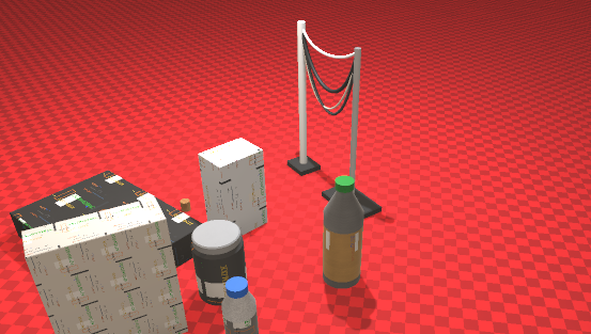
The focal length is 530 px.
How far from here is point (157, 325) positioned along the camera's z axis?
2.583 feet

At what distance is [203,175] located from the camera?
981 millimetres

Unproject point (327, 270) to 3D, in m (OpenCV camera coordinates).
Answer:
(0.054, 0.175, 0.884)

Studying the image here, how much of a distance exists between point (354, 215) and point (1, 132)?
40.62 inches

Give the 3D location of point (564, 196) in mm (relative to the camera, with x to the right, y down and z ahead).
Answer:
(587, 64, 1112)

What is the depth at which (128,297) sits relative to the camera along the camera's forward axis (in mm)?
741

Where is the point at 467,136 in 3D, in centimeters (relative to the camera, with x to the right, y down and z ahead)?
(45.1, -8.1, 136.7)

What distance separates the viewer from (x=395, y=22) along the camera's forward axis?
2271 millimetres

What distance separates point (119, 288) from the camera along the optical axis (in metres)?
0.728

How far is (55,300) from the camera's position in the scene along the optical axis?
2.274 ft

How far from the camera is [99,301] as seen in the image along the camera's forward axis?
72.4 centimetres

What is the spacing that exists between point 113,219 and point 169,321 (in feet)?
0.611

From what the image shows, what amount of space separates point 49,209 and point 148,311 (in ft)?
1.209

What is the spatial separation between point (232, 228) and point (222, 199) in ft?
0.417

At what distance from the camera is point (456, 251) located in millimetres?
965

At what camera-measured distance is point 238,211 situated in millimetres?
994
